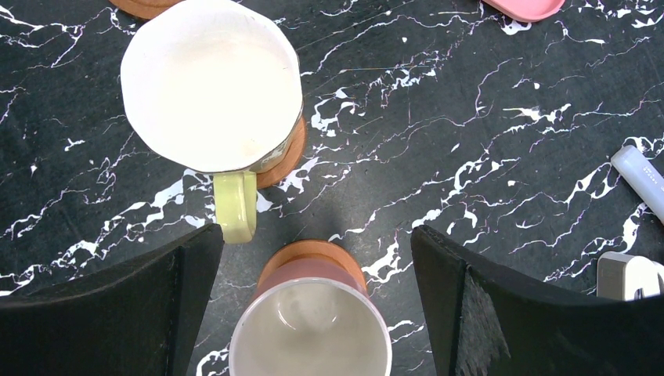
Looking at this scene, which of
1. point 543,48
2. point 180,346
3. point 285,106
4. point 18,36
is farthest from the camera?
point 543,48

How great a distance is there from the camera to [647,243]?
306mm

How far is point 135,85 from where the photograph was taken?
0.153 metres

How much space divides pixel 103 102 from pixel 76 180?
2.56 inches

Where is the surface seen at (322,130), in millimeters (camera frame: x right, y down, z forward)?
(-9, -51, 281)

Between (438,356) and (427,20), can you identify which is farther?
(427,20)

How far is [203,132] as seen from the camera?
0.530ft

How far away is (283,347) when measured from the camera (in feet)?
0.768

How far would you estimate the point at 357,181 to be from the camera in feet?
0.929

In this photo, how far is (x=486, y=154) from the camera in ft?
0.964

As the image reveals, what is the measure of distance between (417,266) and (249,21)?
13.6cm

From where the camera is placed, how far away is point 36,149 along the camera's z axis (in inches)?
10.27

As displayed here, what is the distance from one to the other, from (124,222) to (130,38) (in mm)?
147

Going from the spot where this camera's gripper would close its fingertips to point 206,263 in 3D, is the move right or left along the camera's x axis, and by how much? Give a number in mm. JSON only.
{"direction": "left", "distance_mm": 41}

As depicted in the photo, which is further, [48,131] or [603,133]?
[603,133]

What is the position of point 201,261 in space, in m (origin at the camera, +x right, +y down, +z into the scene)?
(-0.049, 0.026, 0.126)

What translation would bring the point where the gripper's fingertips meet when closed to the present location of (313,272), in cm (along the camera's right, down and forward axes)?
(-0.3, 2.7, 3.6)

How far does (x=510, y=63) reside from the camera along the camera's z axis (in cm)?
29.8

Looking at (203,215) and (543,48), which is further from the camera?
(543,48)

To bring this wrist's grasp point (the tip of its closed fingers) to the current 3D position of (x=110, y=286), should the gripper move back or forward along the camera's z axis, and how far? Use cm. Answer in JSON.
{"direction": "back", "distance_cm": 7.1}

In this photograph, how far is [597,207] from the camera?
0.991 ft

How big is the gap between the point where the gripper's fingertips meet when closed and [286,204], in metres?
0.132

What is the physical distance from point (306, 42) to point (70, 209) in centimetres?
23.0

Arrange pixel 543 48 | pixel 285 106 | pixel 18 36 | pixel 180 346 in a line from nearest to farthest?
1. pixel 180 346
2. pixel 285 106
3. pixel 18 36
4. pixel 543 48

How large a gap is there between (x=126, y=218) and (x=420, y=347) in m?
0.261

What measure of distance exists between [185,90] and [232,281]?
0.535 ft

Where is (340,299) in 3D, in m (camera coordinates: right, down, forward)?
(0.006, 0.087, 0.273)
